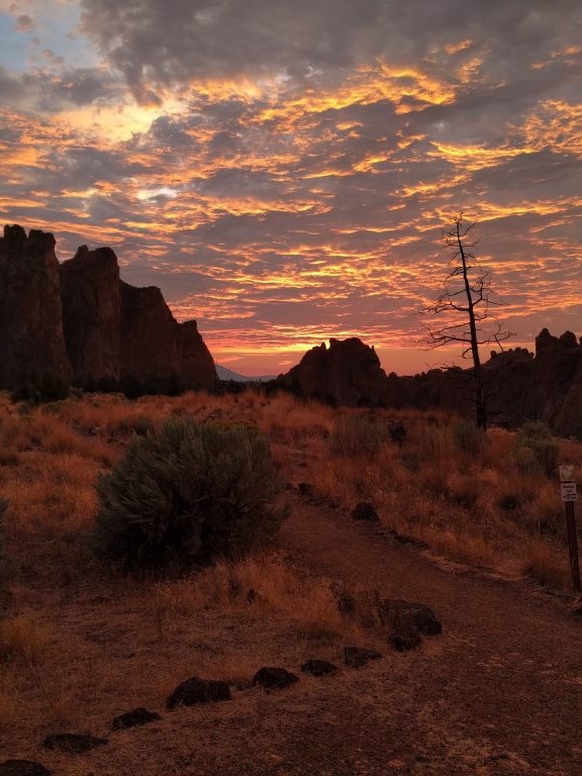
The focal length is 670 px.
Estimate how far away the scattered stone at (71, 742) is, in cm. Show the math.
Edge pixels: (43, 739), (107, 744)
Physical size ~ 33.1 cm
Apparent size = sqrt((107 - 43)**2 + (744 - 739)**2) = 64 px
Depth = focal length * physical size / apparent size = 670 * 33.1 / 64 = 346.5 cm
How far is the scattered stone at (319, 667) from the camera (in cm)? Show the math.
Edge pixels: (300, 667), (338, 668)
Physical size ~ 27.0 cm
Apparent size = sqrt((338 - 300)**2 + (668 - 667)**2) = 38 px
Depth = focal length * physical size / apparent size = 670 * 27.0 / 38 = 476.1 cm
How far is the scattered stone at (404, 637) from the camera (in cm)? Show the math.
Edge pixels: (387, 639), (422, 639)
Physical size ~ 27.9 cm
Apparent size = 422 - 387 = 35 px
Depth = focal length * physical size / apparent size = 670 * 27.9 / 35 = 534.1 cm
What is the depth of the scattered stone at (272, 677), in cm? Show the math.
Edge pixels: (251, 680), (298, 680)
Physical size ~ 31.2 cm
Apparent size = 298 - 251 = 47 px
Depth = focal length * physical size / apparent size = 670 * 31.2 / 47 = 444.8 cm
